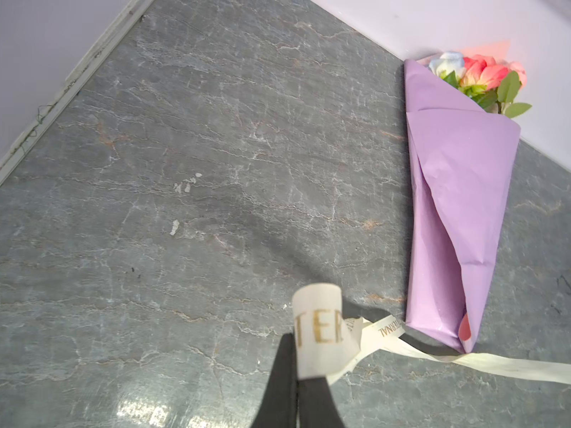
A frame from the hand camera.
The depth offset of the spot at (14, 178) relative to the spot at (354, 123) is -15.3cm.
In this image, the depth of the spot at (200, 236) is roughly 29.4cm.
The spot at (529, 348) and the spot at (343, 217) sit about 38.7cm from each other.
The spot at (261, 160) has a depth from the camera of 34.3cm.
